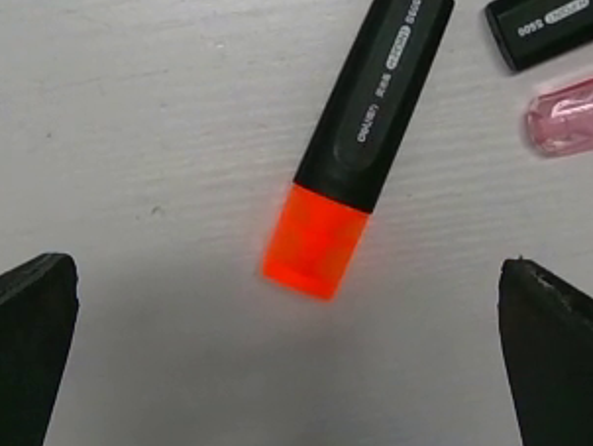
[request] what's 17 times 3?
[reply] 51
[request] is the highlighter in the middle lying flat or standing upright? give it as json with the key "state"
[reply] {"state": "lying flat"}
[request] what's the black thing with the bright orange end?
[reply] a highlighter pen
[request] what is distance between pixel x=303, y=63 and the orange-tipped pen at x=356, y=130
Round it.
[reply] Just about 3 centimeters.
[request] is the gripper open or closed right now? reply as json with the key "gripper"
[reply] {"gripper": "open"}
